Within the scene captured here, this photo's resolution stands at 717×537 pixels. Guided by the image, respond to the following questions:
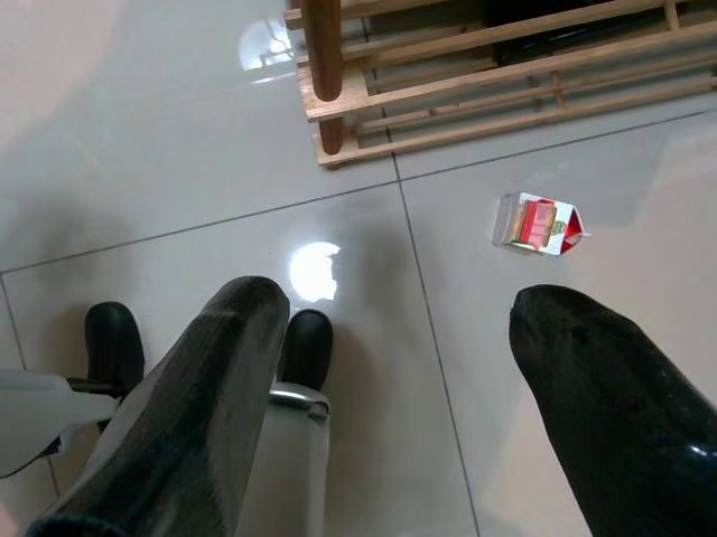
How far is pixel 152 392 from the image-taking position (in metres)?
0.060

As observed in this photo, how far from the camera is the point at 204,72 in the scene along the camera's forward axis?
0.625m

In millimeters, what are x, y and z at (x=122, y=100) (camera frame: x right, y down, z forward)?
(-338, -244, 626)

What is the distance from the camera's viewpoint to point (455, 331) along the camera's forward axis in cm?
64.3

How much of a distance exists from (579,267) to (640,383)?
0.638 m

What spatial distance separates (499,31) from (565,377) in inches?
14.09

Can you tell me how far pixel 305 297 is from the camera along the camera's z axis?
64.2cm

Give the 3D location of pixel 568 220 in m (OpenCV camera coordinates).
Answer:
(0.273, -0.065, 0.574)

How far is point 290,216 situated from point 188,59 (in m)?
0.267

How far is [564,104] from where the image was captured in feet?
1.988

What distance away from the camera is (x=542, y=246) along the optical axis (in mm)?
574

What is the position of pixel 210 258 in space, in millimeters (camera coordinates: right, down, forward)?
(-215, -16, 637)

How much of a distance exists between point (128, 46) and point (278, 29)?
0.706 feet

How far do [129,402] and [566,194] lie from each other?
674 millimetres

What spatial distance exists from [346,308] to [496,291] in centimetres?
21.8

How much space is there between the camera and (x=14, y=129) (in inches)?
24.78

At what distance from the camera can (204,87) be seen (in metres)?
0.626

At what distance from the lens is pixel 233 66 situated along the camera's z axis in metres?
0.625
